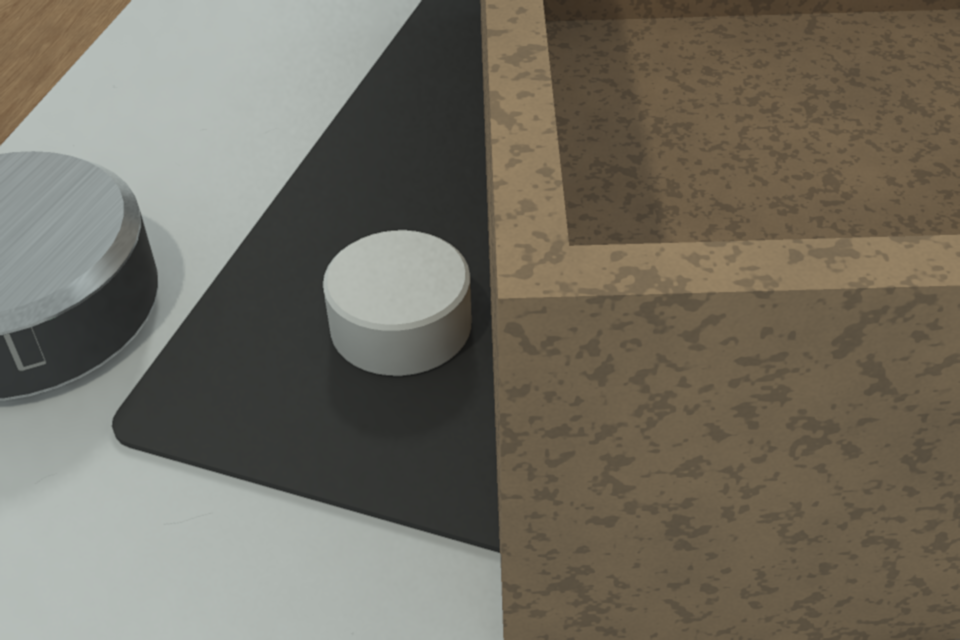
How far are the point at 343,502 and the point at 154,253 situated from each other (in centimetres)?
12.9

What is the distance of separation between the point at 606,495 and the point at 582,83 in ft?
0.81

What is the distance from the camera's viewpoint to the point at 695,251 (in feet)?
0.71

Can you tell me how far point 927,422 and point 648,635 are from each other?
91 millimetres

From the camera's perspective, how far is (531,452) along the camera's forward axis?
23.8cm

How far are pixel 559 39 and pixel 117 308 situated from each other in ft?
0.72

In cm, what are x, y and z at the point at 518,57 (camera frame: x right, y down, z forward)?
(0.8, -5.8, 26.2)

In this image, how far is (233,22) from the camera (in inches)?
20.05

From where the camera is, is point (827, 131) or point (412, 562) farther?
point (827, 131)

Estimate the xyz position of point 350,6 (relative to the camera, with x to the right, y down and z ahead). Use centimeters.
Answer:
(-5.6, -13.6, 51.6)

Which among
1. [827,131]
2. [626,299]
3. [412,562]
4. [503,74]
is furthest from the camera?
[827,131]

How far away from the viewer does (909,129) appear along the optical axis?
1.428 ft

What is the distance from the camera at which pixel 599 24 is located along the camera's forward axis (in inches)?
19.34

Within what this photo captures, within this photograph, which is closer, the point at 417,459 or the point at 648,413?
the point at 648,413

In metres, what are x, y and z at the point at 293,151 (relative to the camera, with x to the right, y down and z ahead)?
(-0.069, -0.063, 0.443)

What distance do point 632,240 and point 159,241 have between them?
16.1cm

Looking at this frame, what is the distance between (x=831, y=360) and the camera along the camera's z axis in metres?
0.22

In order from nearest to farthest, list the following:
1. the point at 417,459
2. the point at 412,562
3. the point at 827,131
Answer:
the point at 412,562 → the point at 417,459 → the point at 827,131

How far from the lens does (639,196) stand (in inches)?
16.20

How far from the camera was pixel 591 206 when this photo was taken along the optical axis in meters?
0.41

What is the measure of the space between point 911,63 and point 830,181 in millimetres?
86

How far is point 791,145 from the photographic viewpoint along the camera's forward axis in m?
0.43
